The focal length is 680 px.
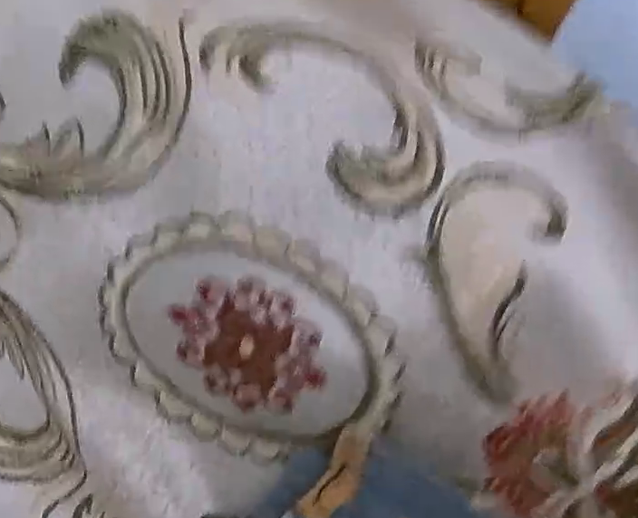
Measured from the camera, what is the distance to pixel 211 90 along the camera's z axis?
0.209 meters

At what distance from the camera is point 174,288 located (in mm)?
209

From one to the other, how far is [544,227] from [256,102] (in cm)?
10.1

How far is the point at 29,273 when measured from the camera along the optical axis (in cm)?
21.9

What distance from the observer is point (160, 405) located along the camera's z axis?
0.669ft

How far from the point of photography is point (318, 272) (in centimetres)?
20.8

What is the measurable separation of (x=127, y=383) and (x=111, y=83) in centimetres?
10.0

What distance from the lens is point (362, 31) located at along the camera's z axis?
21.9 cm

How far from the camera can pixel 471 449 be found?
21.1 centimetres

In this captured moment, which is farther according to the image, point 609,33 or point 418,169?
point 609,33

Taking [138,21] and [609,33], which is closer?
[138,21]

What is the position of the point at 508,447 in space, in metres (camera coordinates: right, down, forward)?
(0.064, 0.060, 0.211)

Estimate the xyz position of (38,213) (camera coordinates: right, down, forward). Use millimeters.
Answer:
(-98, -19, 222)

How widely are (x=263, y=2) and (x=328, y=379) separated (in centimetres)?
12.5

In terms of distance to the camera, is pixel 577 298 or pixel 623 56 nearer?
pixel 577 298

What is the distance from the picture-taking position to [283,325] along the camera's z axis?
8.16 inches

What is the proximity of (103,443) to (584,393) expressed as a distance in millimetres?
158

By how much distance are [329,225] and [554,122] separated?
0.089 m

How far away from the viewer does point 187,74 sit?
0.210 metres

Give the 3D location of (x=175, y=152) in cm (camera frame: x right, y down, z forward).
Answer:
(-4.5, -3.5, 21.1)

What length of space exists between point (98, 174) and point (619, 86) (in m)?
0.286
